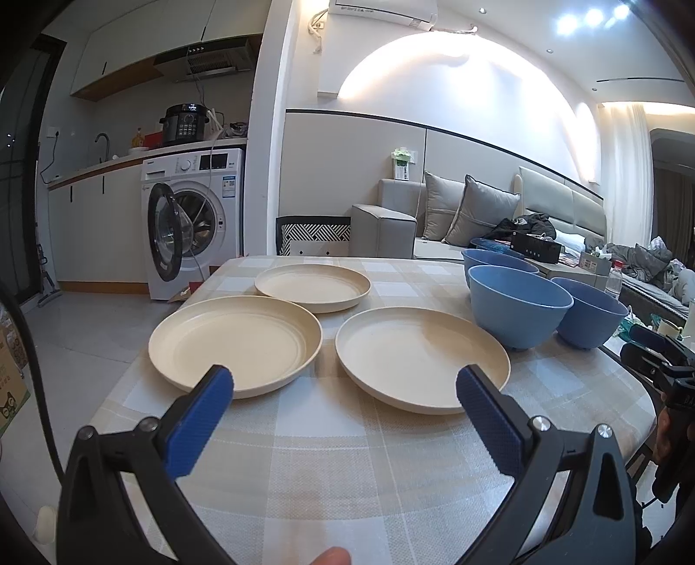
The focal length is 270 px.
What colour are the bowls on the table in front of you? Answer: Blue
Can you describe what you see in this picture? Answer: A table with a checked cloth holds plates and bowls in front of two gripper jaws, with a kitchen area and washing machine on the left and a sofa with cushions behind.
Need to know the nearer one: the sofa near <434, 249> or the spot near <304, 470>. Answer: In this photo, of the sofa near <434, 249> and the spot near <304, 470>, the one closer to the camera is the spot near <304, 470>.
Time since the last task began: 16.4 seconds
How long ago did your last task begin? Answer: 16.4 seconds ago
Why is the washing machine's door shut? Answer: The washing machine's door isn't shut; it is standing open.
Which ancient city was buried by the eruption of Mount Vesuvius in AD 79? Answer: Pompeii
